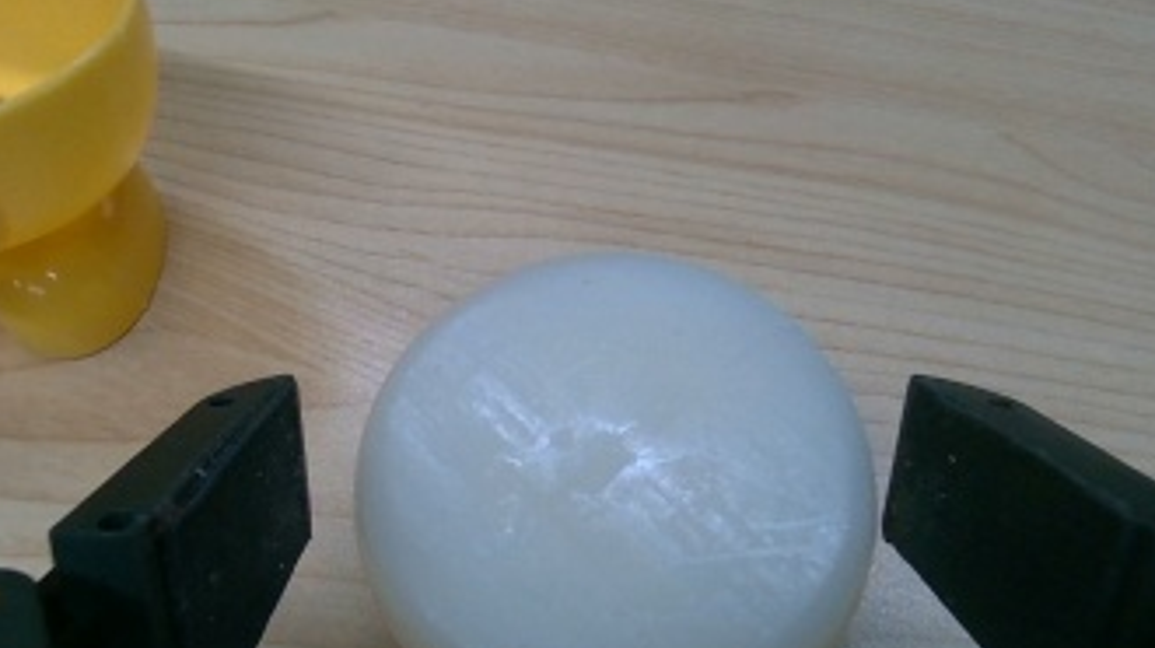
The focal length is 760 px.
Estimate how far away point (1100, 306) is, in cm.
14.1
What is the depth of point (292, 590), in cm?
12.2
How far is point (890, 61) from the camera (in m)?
0.175
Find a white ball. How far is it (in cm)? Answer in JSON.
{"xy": [614, 485], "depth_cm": 8.6}
